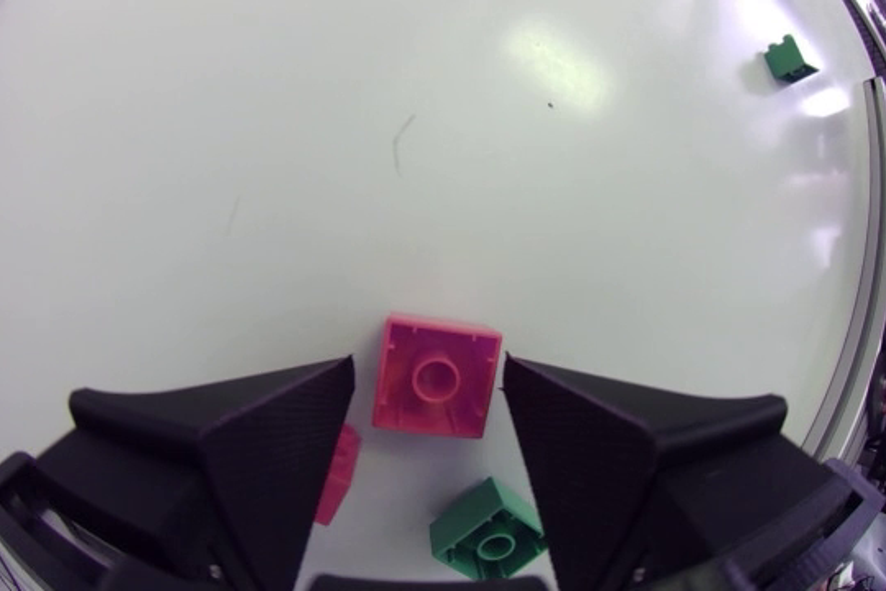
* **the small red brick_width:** 1.3 in
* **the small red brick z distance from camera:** 4.0 in
